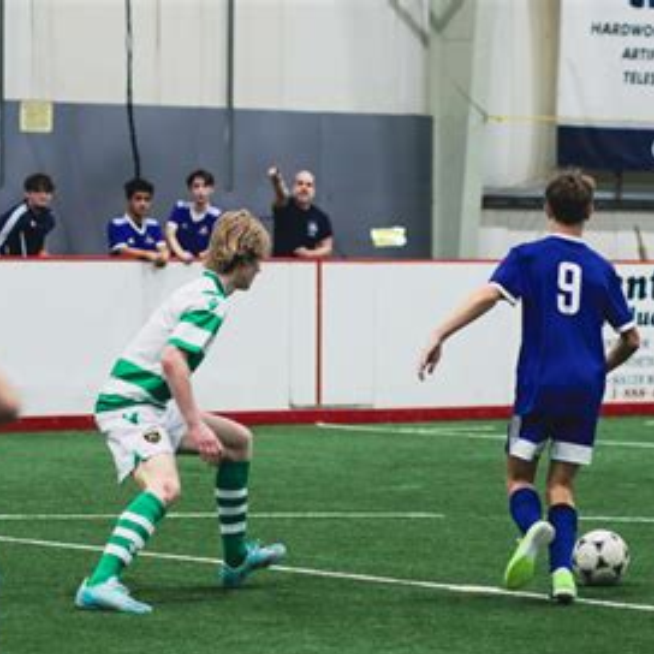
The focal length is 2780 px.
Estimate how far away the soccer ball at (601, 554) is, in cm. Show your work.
Endpoints: (601, 528), (601, 586)
Actual size ≈ 24.0 cm
Apparent size = 586 − 528 = 58 px
Depth = focal length × actual size / apparent size = 2780 × 24.0 / 58 = 1150.3 cm
